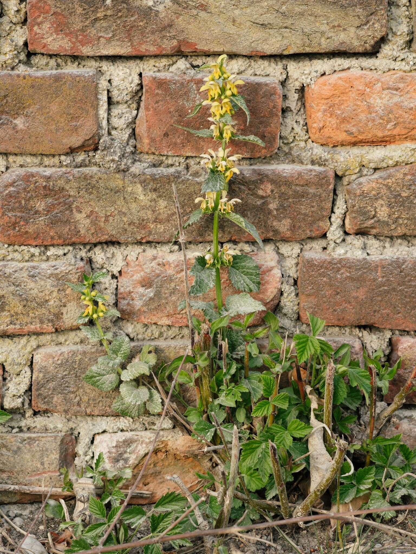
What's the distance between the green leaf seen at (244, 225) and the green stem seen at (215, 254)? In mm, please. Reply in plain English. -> Measured point to point, the green leaf seen at (244, 225) and the green stem seen at (215, 254) are 33 mm apart.
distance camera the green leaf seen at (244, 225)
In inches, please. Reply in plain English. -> In camera coordinates, the green leaf seen at (244, 225) has a depth of 21.9 in.
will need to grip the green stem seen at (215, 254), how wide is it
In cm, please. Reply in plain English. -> The width of the green stem seen at (215, 254) is 0.3 cm.
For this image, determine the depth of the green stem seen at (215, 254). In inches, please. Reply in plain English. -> Relative to the camera, the green stem seen at (215, 254) sits at a depth of 22.6 in.
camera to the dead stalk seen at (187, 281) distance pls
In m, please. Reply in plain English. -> Measured from the camera, the dead stalk seen at (187, 281) is 0.564 m away.
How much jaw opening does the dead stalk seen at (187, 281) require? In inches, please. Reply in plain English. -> The estimated width of the dead stalk seen at (187, 281) is 0.1 in.
